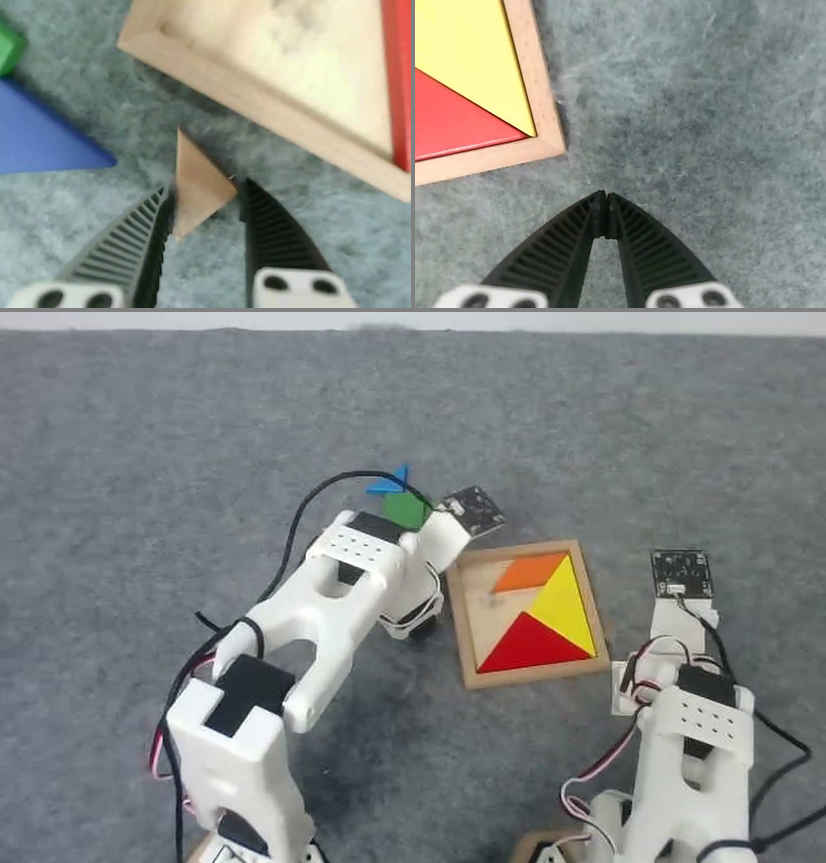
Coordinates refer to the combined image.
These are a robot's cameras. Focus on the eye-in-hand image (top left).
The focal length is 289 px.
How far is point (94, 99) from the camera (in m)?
0.110
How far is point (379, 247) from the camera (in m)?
0.132
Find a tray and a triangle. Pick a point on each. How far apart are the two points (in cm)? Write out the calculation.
Tray: pixel (275, 118), depth ~ 10.2 cm
Triangle: pixel (198, 187), depth ~ 11.4 cm
Difference across the image ~ 3.8 cm
Depth difference = 11.4 - 10.2 = 1.2 cm
Distance = sqrt(difference across the image**2 + depth difference**2) = sqrt(3.8**2 + 1.2**2) = 4.0 cm
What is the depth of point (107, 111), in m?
0.111
